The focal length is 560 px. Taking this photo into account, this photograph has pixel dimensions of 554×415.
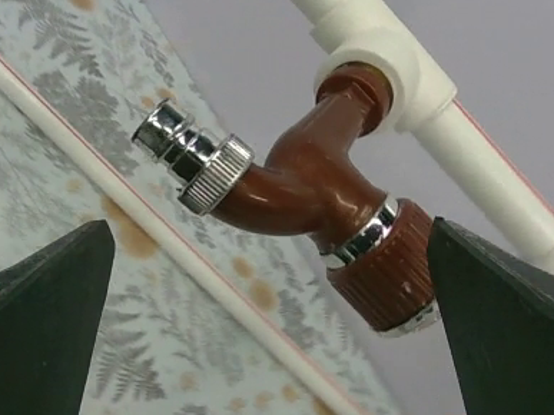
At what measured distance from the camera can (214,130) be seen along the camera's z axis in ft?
2.598

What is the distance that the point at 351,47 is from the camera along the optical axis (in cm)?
21.5

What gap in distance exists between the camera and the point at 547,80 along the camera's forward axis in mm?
575

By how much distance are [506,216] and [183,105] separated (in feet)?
1.922

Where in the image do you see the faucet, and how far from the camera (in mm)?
[301, 188], 164 mm

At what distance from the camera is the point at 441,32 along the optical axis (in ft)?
2.033

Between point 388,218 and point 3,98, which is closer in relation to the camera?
point 388,218

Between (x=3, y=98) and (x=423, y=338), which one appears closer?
(x=3, y=98)

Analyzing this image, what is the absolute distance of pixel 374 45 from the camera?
0.709ft

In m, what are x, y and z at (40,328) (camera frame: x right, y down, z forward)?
(-0.044, 0.022, 0.106)

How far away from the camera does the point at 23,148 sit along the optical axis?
560 millimetres

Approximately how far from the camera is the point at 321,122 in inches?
7.38

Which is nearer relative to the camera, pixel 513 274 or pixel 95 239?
pixel 513 274

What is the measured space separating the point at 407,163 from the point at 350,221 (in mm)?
531

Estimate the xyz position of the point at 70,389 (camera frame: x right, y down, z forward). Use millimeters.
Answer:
(-44, 39, 123)

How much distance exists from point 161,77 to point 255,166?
0.655 meters

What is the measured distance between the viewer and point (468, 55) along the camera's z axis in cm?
61.0

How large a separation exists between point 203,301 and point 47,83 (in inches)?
11.84
